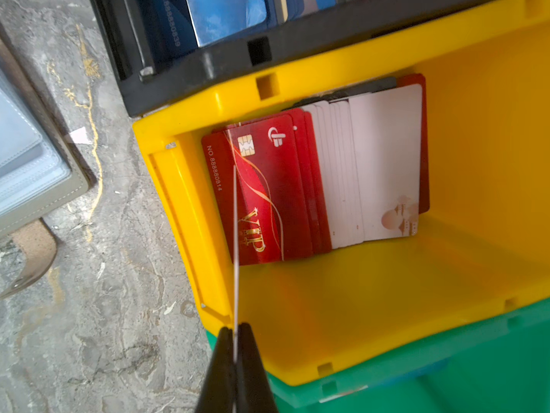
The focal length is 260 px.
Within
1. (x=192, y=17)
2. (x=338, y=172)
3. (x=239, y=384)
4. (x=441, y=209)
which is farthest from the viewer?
(x=441, y=209)

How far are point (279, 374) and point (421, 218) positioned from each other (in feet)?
0.455

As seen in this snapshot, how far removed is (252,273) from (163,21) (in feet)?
0.484

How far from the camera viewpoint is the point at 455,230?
17.9cm

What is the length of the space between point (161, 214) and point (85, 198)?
47mm

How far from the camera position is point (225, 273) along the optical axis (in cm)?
13.9

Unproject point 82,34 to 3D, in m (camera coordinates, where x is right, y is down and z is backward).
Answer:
(-0.104, -0.088, -0.119)

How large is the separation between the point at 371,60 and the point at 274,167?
3.07 inches

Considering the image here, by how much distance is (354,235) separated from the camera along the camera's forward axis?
0.585 ft

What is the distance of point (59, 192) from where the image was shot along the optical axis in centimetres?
13.4

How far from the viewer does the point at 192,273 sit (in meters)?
0.141

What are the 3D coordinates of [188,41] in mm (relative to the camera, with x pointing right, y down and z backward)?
(-46, -81, -125)

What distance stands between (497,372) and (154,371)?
0.233 meters

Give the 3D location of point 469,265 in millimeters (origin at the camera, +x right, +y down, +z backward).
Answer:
(97, 27, -152)

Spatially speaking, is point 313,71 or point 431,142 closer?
point 313,71

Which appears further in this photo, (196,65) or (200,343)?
(200,343)

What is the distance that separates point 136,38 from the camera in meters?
0.092

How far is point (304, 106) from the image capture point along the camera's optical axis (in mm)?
145

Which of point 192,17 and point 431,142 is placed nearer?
point 192,17

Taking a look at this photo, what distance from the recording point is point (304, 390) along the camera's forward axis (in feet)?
0.401

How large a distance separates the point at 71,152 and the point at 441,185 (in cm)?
23.1

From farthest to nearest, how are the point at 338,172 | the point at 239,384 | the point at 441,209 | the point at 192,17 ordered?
the point at 441,209 > the point at 338,172 > the point at 192,17 > the point at 239,384

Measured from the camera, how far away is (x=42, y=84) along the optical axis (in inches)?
4.74
